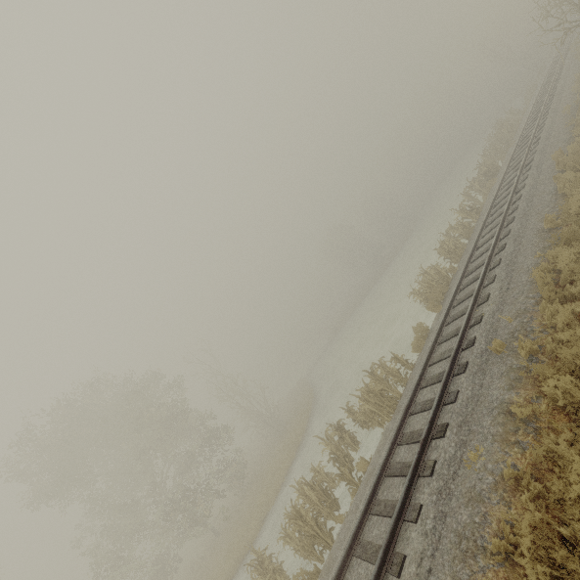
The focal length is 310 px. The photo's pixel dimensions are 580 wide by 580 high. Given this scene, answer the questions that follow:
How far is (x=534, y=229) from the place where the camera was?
11186mm

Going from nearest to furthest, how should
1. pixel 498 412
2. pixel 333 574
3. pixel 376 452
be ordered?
pixel 498 412
pixel 333 574
pixel 376 452

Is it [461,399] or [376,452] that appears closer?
[461,399]

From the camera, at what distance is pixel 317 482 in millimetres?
11254

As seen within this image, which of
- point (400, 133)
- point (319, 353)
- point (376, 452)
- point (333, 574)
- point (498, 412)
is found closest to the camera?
point (498, 412)

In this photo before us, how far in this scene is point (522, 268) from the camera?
32.8ft

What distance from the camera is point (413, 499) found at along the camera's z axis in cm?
698

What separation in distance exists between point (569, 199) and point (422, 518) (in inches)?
425

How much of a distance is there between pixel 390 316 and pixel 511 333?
18.4 m

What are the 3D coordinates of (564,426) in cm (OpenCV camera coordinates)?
(466, 233, 539)

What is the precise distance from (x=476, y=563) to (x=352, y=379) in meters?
18.3

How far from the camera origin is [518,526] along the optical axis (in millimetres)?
4566

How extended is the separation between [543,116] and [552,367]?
22.0 m

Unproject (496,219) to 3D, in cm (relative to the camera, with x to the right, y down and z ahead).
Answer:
(980, -333, 1512)

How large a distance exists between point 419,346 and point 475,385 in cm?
571

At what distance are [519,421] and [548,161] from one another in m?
13.8

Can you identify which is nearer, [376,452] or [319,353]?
[376,452]

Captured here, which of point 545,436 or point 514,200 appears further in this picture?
point 514,200

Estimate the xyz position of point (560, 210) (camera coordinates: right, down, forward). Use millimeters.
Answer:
(9276, -2699, 10949)

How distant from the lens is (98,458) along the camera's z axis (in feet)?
83.1

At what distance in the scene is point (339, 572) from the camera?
7248 mm
